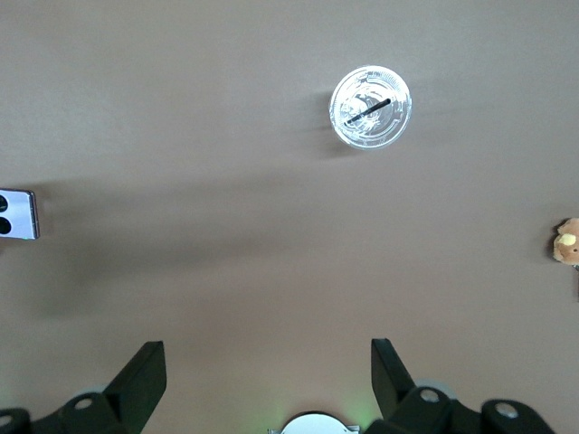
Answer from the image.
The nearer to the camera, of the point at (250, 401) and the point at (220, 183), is the point at (220, 183).
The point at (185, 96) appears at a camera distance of five hundred fifty-four millimetres.
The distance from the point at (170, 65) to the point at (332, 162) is two hundred ninety-six millimetres.
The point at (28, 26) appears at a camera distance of five hundred thirty-six millimetres.
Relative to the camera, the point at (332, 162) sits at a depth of five hundred seventy-three millimetres.
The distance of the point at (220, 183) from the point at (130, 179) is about one hundred fifty-four millimetres.
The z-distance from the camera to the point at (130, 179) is five hundred ninety-two millimetres.
